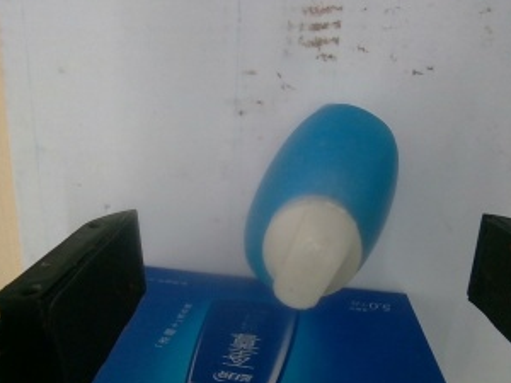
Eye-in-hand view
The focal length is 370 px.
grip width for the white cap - 3 cm
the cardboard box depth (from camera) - 23 cm
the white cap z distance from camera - 11 cm
